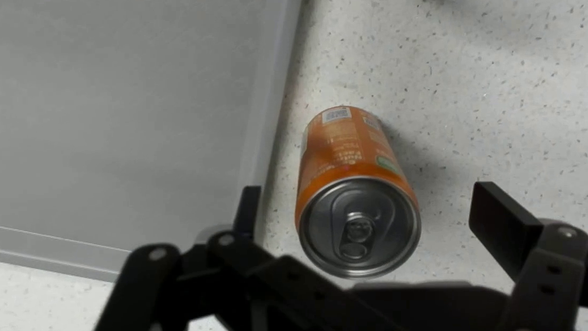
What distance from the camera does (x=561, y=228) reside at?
0.379ft

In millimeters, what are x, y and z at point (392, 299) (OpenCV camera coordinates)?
(23, 31, 91)

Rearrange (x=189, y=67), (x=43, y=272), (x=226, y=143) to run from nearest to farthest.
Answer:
(x=189, y=67) < (x=226, y=143) < (x=43, y=272)

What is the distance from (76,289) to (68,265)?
4.1 centimetres

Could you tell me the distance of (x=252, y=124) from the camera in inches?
10.20

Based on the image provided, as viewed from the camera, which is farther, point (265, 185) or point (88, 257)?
point (88, 257)

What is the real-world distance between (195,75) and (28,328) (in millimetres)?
286

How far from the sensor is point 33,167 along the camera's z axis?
27.8 centimetres

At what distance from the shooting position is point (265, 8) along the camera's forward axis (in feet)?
0.747

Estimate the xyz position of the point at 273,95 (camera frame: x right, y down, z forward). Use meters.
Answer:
(-0.012, -0.042, 0.234)

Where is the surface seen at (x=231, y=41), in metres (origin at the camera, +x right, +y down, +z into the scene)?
(-0.038, -0.077, 0.237)

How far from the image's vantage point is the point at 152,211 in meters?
0.291

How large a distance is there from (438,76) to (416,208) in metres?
0.112

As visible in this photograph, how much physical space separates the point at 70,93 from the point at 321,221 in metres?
0.193

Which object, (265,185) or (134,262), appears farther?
(265,185)

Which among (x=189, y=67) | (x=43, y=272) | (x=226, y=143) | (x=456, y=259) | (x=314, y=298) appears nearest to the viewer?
(x=314, y=298)

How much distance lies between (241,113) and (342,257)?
0.123 m

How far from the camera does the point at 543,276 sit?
88 mm

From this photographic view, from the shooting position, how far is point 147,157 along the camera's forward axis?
27.2 cm

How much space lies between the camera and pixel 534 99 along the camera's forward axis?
24.7 cm

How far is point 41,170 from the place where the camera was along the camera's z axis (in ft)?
0.916

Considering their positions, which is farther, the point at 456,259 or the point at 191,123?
the point at 456,259

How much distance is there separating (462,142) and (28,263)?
33.2 centimetres
